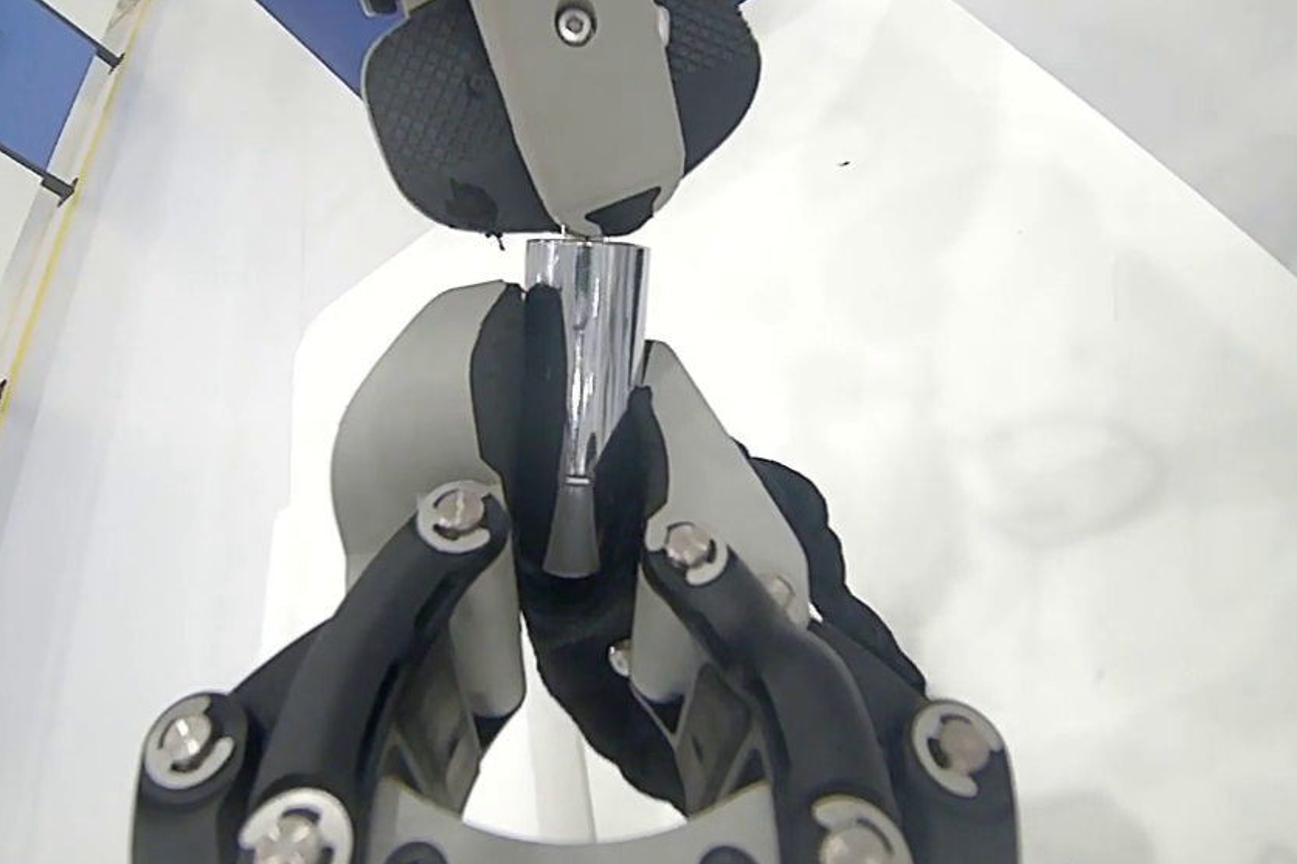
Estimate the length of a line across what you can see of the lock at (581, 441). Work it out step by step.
Actual size ≈ 5.0 cm
Opposite edges: (579, 576), (585, 240)
Size in pixels = √((585 − 579)² + (576 − 240)²) = 336 px
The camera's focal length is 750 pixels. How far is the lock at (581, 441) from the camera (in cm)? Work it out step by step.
Depth = focal length × actual size ÷ size in pixels = 750 × 5.0 ÷ 336 = 11.2 cm
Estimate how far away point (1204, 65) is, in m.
0.974
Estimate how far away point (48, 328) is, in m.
3.124
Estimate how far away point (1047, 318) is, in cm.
34.4
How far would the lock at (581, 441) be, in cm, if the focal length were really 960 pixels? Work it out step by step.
Depth = focal length × actual size ÷ size in pixels = 960 × 5.0 ÷ 336 = 14.3 cm
